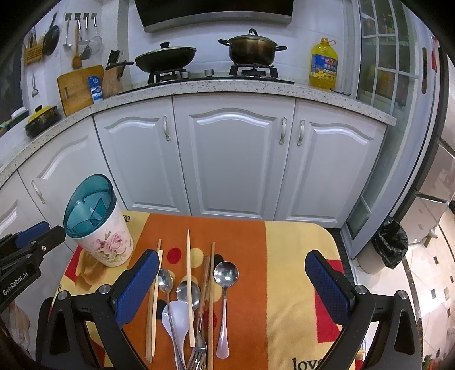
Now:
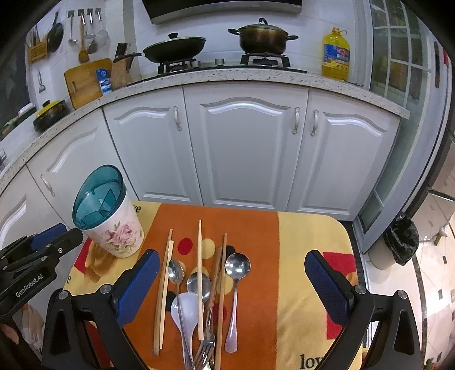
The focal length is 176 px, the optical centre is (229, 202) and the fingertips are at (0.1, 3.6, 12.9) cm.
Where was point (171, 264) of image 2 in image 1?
[160, 273]
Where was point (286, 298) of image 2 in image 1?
[276, 305]
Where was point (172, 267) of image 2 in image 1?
[161, 276]
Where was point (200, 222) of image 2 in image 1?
[188, 231]
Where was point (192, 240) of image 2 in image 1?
[181, 250]
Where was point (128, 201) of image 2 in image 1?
[118, 211]
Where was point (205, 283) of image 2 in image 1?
[194, 291]
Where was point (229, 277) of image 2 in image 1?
[217, 285]
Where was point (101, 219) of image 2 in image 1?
[91, 228]
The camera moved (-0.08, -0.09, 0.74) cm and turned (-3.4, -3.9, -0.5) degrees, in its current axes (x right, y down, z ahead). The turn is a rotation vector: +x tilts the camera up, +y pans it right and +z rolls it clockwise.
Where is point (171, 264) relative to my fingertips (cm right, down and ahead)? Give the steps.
In image 1: (160, 273)
Lens distortion: too large to triangulate
Estimated depth ≈ 27.4 cm
Right of the camera ≈ -9.8 cm
Down from the camera ≈ 10.5 cm
From the fingertips = (right, down, depth) - fingertips = (-9.8, 10.5, 27.4) - (0.1, 3.6, 12.9) = (-9.9, 6.9, 14.5) cm
Would closing now pinch that exact spot? no
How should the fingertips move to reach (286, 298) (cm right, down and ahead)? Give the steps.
In image 1: (276, 305)
Lens distortion: too large to triangulate
Estimated depth ≈ 23.0 cm
Right of the camera ≈ 8.9 cm
Down from the camera ≈ 14.8 cm
From the fingertips = (right, down, depth) - fingertips = (8.9, 14.8, 23.0) - (0.1, 3.6, 12.9) = (8.8, 11.2, 10.1) cm
Would closing now pinch that exact spot? no
